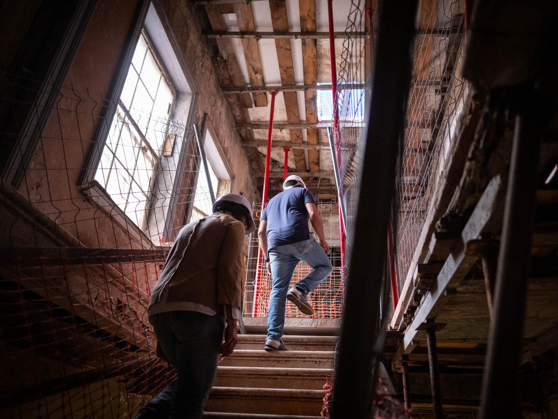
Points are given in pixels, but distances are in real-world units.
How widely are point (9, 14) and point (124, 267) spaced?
5.92 ft

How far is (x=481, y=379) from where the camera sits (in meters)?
3.35

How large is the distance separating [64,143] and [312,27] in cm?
425

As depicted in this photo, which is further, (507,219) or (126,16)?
(126,16)

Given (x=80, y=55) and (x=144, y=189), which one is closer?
(x=80, y=55)

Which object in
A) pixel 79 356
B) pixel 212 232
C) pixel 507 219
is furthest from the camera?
pixel 79 356

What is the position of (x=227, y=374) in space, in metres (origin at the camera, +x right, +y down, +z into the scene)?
(-0.35, 1.12, 2.94)

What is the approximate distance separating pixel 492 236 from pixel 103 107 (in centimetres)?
321

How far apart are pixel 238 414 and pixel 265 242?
185 cm

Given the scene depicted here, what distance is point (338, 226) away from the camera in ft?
32.7

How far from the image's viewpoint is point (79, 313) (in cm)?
232

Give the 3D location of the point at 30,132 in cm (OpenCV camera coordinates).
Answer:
(-151, -47, 266)

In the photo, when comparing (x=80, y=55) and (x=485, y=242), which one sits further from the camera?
(x=80, y=55)

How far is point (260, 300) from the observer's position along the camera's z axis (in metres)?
6.66

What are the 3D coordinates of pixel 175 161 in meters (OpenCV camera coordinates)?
(-1.20, -0.56, 5.04)

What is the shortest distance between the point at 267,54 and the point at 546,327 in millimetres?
5534

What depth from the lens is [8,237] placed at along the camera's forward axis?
1868mm

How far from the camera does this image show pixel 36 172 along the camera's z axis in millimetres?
2771

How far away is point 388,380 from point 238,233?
1.04 m

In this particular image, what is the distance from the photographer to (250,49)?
6.56 m

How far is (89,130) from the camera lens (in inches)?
132

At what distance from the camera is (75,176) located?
10.5ft

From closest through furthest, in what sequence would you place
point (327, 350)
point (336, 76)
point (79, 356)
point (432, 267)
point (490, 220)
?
point (490, 220) → point (432, 267) → point (79, 356) → point (327, 350) → point (336, 76)
